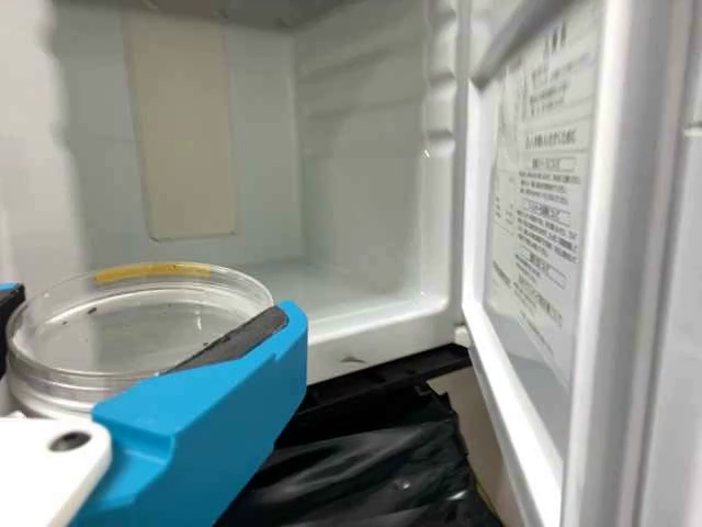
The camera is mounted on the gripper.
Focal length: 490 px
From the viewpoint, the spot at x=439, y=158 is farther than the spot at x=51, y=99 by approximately 18.1 cm.
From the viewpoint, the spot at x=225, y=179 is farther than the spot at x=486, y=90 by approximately 17.7 cm.
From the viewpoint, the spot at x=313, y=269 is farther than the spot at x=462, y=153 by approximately 16.6 cm.
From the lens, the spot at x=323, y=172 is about 55.0 cm away.
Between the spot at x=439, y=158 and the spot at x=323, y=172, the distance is 17.3 cm.
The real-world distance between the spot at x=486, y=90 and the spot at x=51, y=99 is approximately 28.2 cm.
